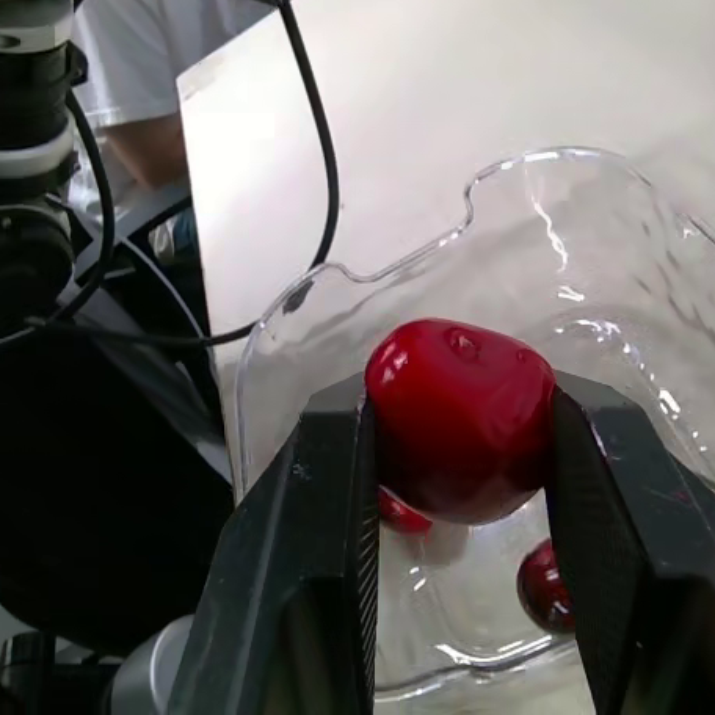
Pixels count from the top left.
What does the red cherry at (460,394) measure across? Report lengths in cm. About 2.4 centimetres.
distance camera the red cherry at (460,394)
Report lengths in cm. About 8.0 centimetres.
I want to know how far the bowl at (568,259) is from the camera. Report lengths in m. About 0.270 metres.
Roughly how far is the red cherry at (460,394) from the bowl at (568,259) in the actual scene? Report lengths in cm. About 20.5 centimetres.
